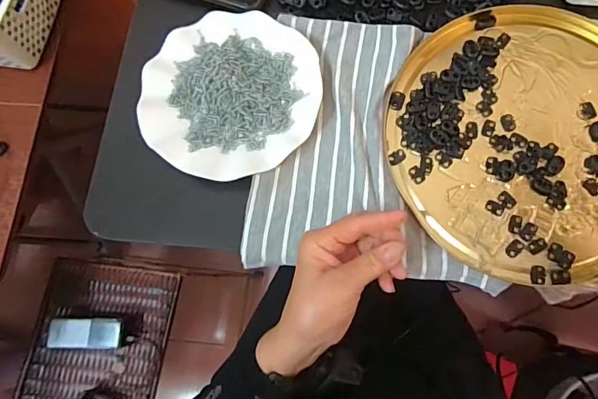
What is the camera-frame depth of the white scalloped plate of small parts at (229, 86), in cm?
45.6
